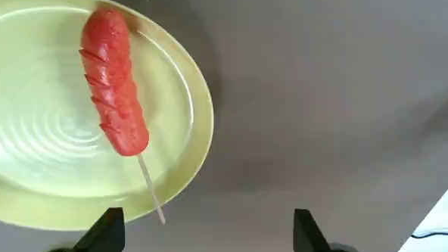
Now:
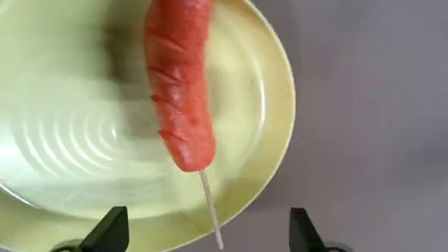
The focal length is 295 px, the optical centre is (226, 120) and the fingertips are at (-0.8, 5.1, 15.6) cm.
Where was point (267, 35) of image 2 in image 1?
[181, 52]
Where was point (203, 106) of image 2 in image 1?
[130, 104]
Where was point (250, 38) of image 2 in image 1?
[171, 53]
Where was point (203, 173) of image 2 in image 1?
[140, 158]
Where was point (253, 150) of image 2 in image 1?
[187, 141]
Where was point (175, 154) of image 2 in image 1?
[113, 142]
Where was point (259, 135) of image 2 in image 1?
[191, 130]
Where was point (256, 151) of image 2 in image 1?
[189, 142]
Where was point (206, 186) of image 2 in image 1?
[145, 168]
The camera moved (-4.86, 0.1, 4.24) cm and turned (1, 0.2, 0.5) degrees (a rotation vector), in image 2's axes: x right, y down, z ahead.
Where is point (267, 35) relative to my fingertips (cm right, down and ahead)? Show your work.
Same point in image 1: (181, 52)
Lens distortion: small
With the camera's turn undone = (181, 52) rotated by (-1, -0.2, -0.5) degrees = (180, 58)
Parallax in x = 180 - 267 = -87 px
Pixels from centre = 180 - 226 = -46 px
Depth = (focal length · move right - pixels from centre · move ahead) / parallax = (295 · (-4.86) - (-46) · 4.24) / (-87) = (-1433.7 - (-195.04)) / (-87) = -1238.66 / (-87) = 14.2 cm
Right of the camera = (x - centre x) · depth / focal length = (267 - 226) · 14.2 / 295 = 2.0 cm
Down from the camera = (y - centre y) · depth / focal length = (35 - 120) · 14.2 / 295 = -4.1 cm
From the fingertips = (right, down, depth) - fingertips = (2.0, -4.1, 14.2) - (-0.8, 5.1, 15.6) = (2.8, -9.2, -1.4) cm
Would closing now pinch that exact spot? no
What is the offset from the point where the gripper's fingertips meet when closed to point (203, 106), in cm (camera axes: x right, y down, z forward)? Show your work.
Same point in image 1: (130, 104)
Lens distortion: small
With the camera's turn undone = (130, 104) rotated by (-1, -0.2, -0.5) degrees = (129, 110)
Parallax in x = 129 - 203 = -74 px
Pixels from centre = 129 - 226 = -97 px
Depth = (focal length · move right - pixels from centre · move ahead) / parallax = (295 · (-4.86) - (-97) · 4.24) / (-74) = (-1433.7 - (-411.28)) / (-74) = -1022.42 / (-74) = 13.8 cm
Right of the camera = (x - centre x) · depth / focal length = (203 - 226) · 13.8 / 295 = -1.1 cm
Down from the camera = (y - centre y) · depth / focal length = (106 - 120) · 13.8 / 295 = -0.7 cm
From the fingertips = (right, down, depth) - fingertips = (-1.1, -0.7, 13.8) - (-0.8, 5.1, 15.6) = (-0.3, -5.8, -1.8) cm
Would closing now pinch that exact spot? no
